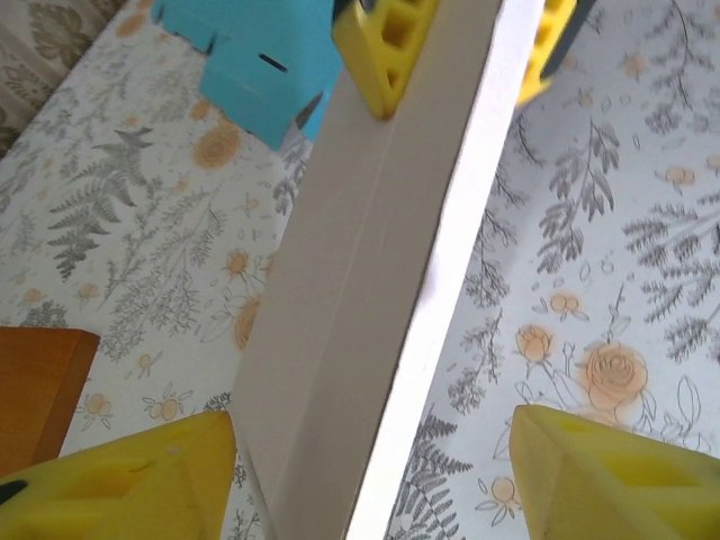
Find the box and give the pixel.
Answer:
(371, 281)

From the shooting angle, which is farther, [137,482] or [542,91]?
[542,91]

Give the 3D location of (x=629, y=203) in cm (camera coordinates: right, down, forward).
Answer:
(14.9, -3.8, 24.4)

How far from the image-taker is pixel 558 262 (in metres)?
0.24

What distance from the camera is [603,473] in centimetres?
6.4

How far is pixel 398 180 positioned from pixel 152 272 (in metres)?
0.27

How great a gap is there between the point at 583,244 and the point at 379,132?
0.15 meters

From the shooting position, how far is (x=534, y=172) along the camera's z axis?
27.0 centimetres

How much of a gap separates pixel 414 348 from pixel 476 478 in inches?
5.73

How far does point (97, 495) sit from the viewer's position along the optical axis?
72 mm

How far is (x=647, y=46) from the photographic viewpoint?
0.28 meters

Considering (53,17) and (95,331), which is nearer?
(95,331)

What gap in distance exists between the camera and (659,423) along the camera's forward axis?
19.8cm

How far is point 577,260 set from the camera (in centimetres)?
23.9

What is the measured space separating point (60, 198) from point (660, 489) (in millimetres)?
479

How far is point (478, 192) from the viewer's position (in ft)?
0.33

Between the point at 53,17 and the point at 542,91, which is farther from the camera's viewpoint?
the point at 53,17

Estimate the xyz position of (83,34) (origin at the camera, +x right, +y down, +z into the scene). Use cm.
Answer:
(-33.2, -28.0, 51.4)
